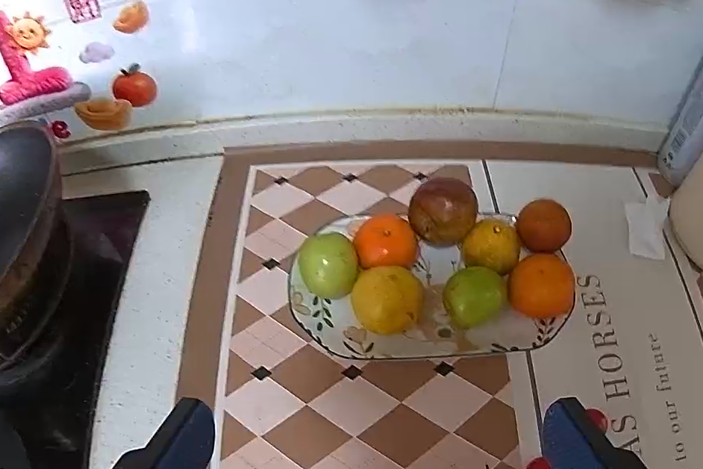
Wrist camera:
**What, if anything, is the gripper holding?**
The gripper isn't holding anything.

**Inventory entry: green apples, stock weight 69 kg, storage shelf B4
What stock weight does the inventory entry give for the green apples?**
The stock weight given is 69 kg.

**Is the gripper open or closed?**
It is open.

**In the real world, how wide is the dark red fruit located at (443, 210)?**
That'd be about 0.071 metres.

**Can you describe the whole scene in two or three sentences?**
A patterned plate of round fruit in green, yellow, orange and dark red sits on a brown and pale diamond-patterned mat. A dark pan rests on a black cooking surface to the left, and the pale wall behind has colourful stickers on it. Two dark gripper fingers show at the bottom edge.

